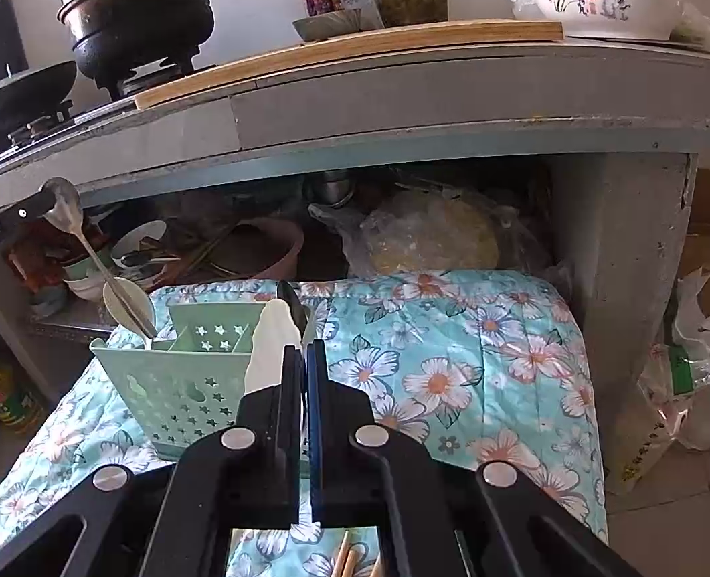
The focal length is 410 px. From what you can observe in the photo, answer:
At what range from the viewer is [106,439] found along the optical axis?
14.18 inches

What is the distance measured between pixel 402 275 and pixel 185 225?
55.8cm

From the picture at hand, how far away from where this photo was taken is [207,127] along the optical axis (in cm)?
37.3

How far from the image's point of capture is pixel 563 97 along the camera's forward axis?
0.977ft

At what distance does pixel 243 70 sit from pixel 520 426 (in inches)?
16.16

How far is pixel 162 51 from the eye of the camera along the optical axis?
54.6 centimetres

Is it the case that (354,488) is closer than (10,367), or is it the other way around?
(354,488)

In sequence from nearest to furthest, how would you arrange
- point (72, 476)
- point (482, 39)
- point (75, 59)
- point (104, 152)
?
point (482, 39)
point (72, 476)
point (104, 152)
point (75, 59)

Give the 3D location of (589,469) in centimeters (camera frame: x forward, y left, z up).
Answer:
(27.5, -19.6, -14.9)

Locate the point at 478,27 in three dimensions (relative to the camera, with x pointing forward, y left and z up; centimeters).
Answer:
(29.6, -11.6, 22.2)

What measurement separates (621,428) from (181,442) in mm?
714

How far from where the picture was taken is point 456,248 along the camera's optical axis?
564 mm

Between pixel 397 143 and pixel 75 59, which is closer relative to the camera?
pixel 397 143

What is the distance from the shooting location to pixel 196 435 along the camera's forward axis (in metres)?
0.325

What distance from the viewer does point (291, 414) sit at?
3.52 inches

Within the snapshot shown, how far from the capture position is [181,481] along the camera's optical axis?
2.62 inches

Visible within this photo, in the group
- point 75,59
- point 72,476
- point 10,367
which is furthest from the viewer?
point 10,367

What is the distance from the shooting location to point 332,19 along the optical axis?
0.568 m

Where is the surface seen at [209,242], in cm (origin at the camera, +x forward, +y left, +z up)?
(77.4, 28.7, 8.9)

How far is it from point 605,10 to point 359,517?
0.437 meters

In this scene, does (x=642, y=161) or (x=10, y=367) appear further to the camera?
(x=10, y=367)

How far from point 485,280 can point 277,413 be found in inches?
17.52

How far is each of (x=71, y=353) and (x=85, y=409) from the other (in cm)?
88.5
